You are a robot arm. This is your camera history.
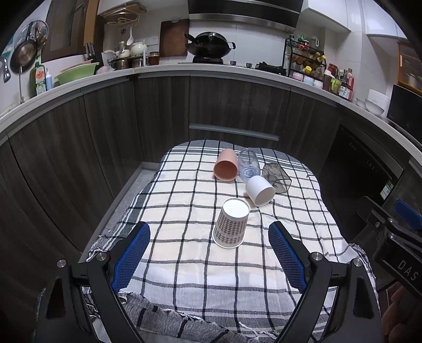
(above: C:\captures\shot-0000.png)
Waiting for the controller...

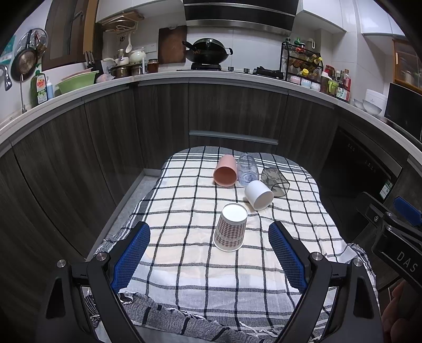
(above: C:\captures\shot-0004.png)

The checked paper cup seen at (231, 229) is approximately 5.7 cm in width.
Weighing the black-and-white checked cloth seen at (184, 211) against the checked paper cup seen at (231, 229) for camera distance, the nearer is the checked paper cup.
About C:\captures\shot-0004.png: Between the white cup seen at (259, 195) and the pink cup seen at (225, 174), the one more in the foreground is the white cup.
